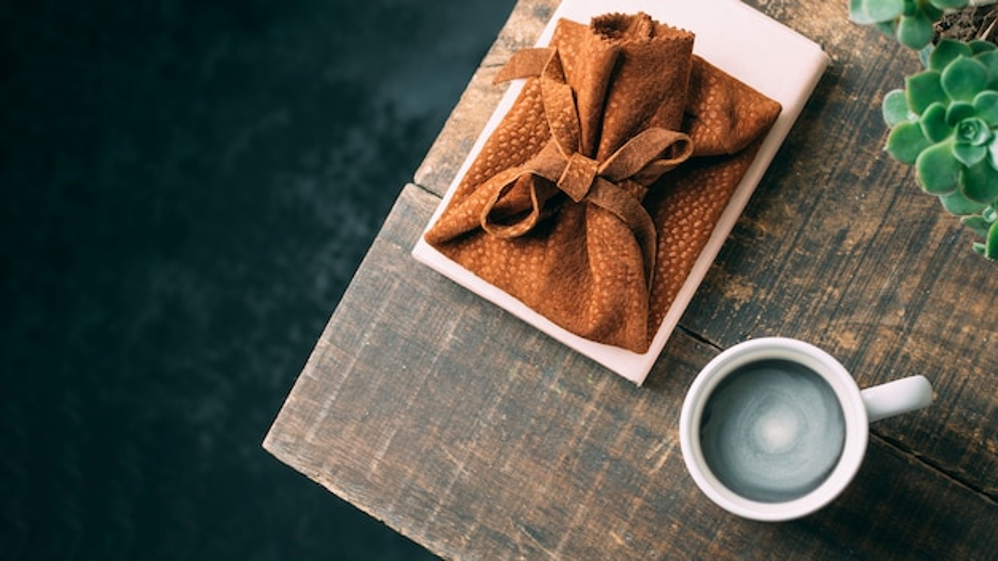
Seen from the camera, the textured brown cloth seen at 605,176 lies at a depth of 29.2 in.
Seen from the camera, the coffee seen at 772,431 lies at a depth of 29.0 in.
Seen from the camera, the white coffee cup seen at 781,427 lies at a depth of 29.0 in.
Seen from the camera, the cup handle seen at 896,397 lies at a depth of 27.3 in.
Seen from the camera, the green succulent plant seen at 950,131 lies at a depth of 23.9 in.
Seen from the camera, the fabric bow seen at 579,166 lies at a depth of 29.1 in.
